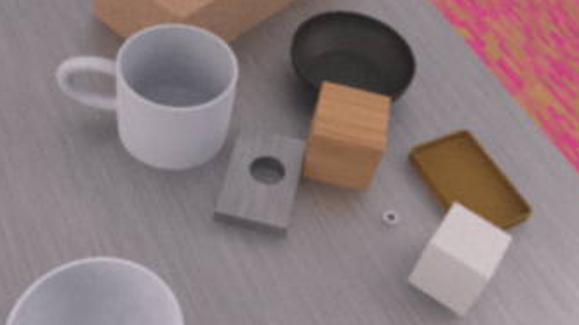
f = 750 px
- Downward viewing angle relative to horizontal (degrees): 52
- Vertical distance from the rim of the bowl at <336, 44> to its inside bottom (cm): 2.6
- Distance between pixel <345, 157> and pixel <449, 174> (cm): 9.6
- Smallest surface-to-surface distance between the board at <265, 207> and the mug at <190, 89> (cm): 0.8
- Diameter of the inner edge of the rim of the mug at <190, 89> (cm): 7.6
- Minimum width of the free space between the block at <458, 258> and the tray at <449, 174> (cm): 1.7
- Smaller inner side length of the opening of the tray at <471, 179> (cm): 5.4
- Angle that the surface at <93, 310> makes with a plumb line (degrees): 43
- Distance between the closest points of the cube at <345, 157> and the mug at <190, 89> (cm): 5.9
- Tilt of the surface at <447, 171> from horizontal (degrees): 0
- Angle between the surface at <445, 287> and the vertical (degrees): 0
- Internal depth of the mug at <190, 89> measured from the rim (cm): 6.1
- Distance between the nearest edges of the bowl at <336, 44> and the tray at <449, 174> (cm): 3.9
